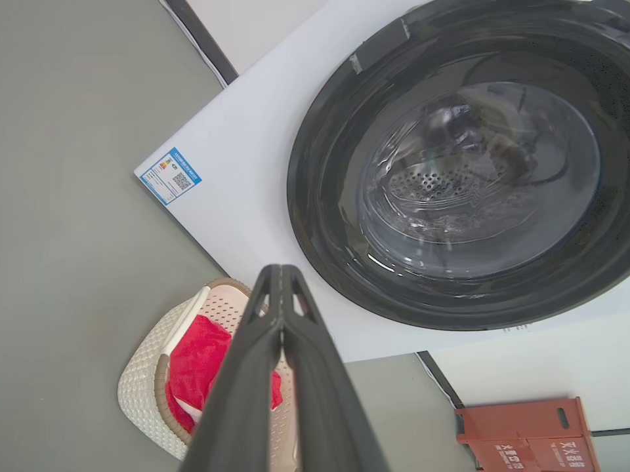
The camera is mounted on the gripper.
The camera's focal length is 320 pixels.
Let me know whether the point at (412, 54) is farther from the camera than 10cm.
yes
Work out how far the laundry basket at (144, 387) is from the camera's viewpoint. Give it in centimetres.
around 36.0cm
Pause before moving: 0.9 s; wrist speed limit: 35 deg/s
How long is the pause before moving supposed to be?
The pause before moving is 0.9 s.
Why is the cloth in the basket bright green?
It isn't green; it's red.
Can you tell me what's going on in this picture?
A gripper is held in front of a front-loading washing machine, with a basket holding some fabric on the floor beside it.
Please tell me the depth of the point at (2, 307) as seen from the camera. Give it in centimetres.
around 35.5cm
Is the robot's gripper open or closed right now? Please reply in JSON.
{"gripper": "closed"}
